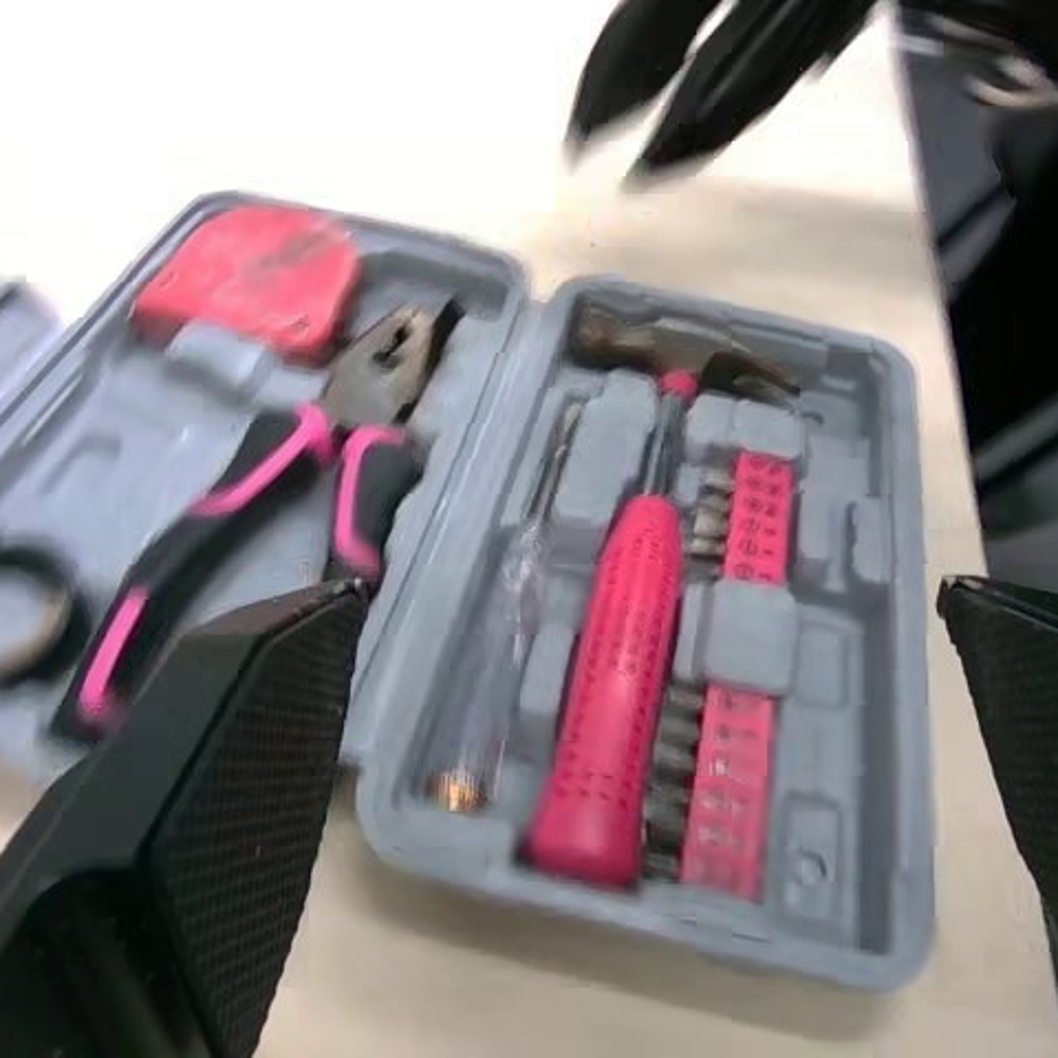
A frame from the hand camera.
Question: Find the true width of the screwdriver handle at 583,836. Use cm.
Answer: 2.1 cm

